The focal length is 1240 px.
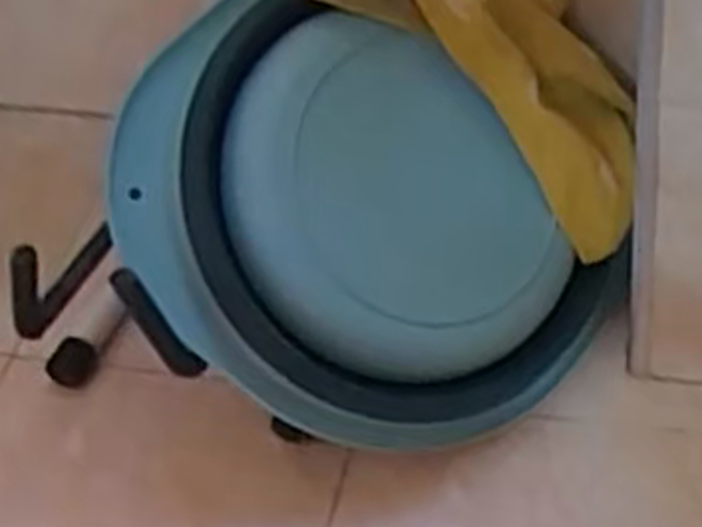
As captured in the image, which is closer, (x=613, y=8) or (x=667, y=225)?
(x=667, y=225)

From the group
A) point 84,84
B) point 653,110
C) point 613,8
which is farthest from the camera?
point 84,84

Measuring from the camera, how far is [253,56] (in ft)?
2.768

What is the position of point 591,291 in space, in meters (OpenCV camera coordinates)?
(0.182, 0.021, 0.923)

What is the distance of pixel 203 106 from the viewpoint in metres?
0.839

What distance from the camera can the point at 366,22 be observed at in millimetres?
864

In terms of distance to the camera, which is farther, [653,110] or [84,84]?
[84,84]

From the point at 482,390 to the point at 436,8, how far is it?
269 mm

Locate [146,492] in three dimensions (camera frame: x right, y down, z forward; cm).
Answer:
(-14.5, 16.4, 93.8)

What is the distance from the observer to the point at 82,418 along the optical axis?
99.9cm

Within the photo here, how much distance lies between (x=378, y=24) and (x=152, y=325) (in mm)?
255

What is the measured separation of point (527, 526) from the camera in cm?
86.7

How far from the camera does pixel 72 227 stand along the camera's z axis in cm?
118.8

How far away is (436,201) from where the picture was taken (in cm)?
84.6

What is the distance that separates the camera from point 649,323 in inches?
35.44

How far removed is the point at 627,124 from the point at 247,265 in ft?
1.059

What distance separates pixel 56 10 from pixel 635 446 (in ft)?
2.037

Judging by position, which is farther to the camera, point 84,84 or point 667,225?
point 84,84

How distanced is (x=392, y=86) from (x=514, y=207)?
0.391 feet

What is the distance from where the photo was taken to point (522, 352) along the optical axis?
89.0cm

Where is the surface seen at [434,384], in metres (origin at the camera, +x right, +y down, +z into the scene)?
(0.059, 0.084, 0.866)

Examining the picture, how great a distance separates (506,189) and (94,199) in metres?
0.475

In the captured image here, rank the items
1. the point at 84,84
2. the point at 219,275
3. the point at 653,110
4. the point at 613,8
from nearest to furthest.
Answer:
the point at 653,110 < the point at 219,275 < the point at 613,8 < the point at 84,84
